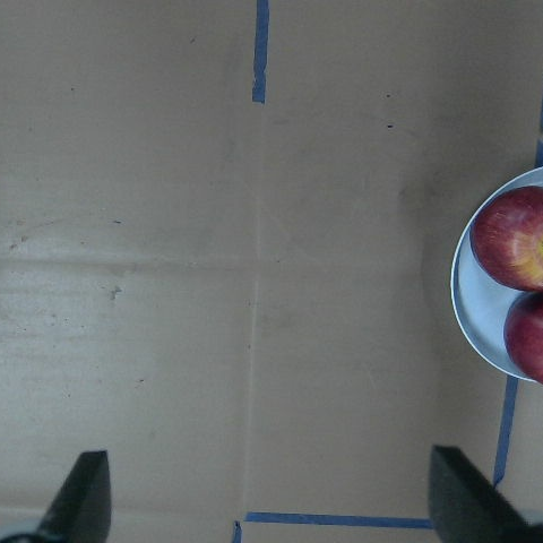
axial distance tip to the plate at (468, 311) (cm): 28.9
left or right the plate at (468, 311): right
